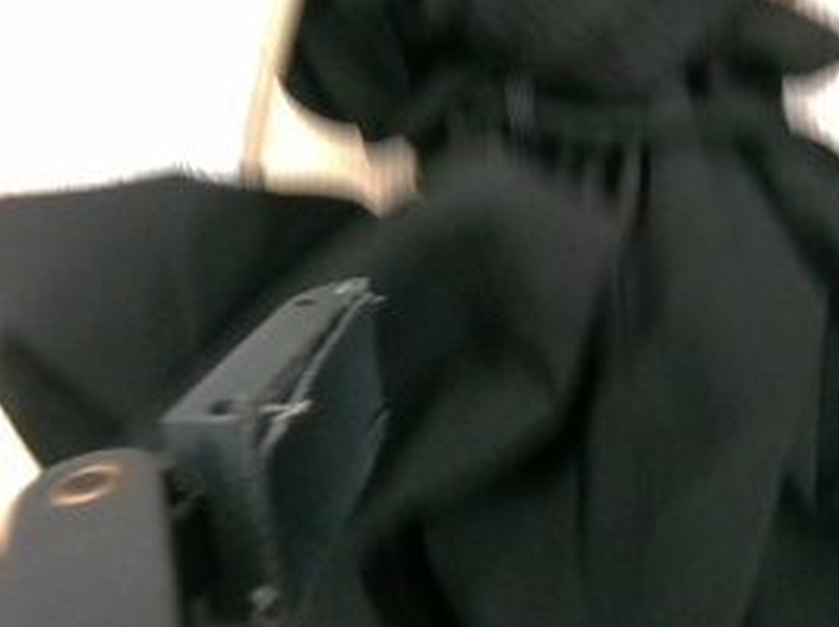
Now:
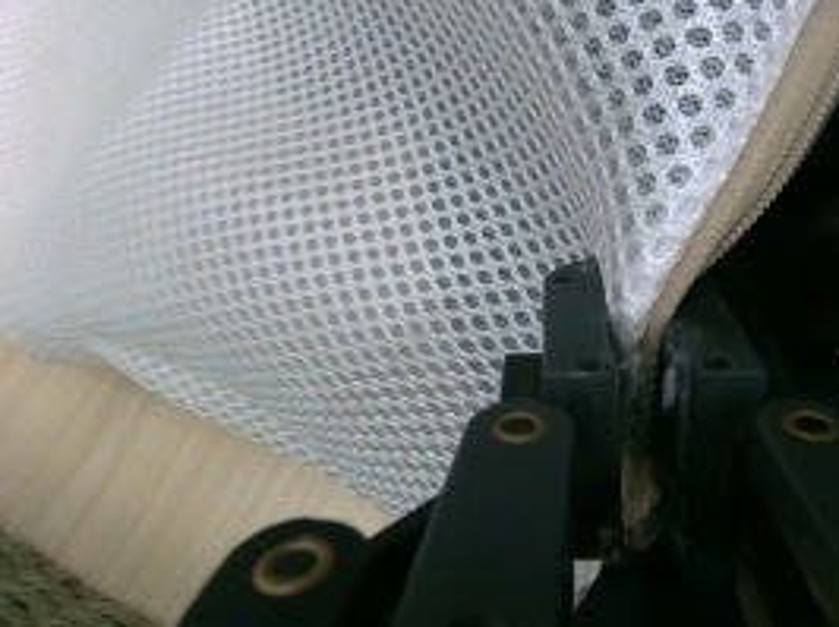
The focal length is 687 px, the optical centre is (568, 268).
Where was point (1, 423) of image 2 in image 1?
out of view
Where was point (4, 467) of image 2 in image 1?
out of view
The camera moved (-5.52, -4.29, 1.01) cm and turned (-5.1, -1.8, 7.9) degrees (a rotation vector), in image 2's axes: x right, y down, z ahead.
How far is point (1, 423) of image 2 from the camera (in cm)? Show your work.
Same point in image 1: out of view, so can't triangulate
Estimated depth ≈ 23.1 cm
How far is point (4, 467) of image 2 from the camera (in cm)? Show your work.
Same point in image 1: out of view, so can't triangulate
Estimated depth ≈ 22.8 cm
